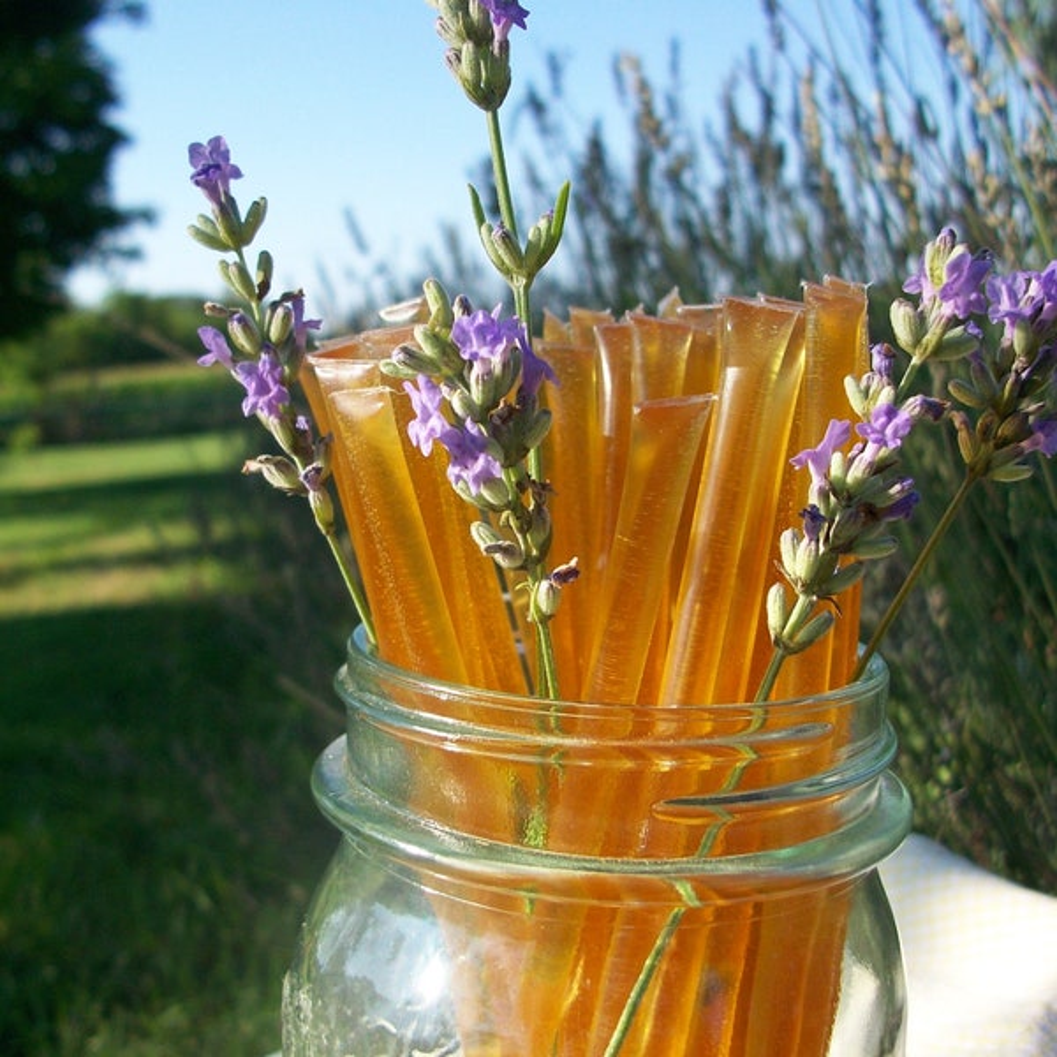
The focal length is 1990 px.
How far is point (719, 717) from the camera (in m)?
0.250
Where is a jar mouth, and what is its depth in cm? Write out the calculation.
Location: (619, 869)
Opposite edges: (323, 811), (883, 858)
Size in the image = sqrt((883 - 323)^2 + (858 - 811)^2) = 562 px
Real size: about 7.4 cm
Distance from the camera = focal length * real size / size in the image = 1990 * 7.4 / 562 = 26.2 cm
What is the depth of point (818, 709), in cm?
25.5
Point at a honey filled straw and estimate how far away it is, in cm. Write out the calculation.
Location: (805, 432)
Opposite edges: (802, 693), (834, 280)
Size in the image = sqrt((834 - 802)^2 + (693 - 280)^2) = 414 px
Real size: about 5.4 cm
Distance from the camera = focal length * real size / size in the image = 1990 * 5.4 / 414 = 26.0 cm
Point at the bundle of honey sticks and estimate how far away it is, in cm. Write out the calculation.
Location: (626, 638)
Opposite edges: (605, 316), (652, 1050)
Size in the image = sqrt((652 - 605)^2 + (1050 - 316)^2) = 736 px
Real size: about 9.7 cm
Distance from the camera = focal length * real size / size in the image = 1990 * 9.7 / 736 = 26.2 cm
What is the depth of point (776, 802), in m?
0.257
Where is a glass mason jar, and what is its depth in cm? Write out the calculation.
Location: (601, 879)
Opposite edges: (321, 885), (876, 874)
Size in the image = sqrt((876 - 321)^2 + (885 - 874)^2) = 555 px
Real size: about 7.3 cm
Distance from the camera = focal length * real size / size in the image = 1990 * 7.3 / 555 = 26.2 cm
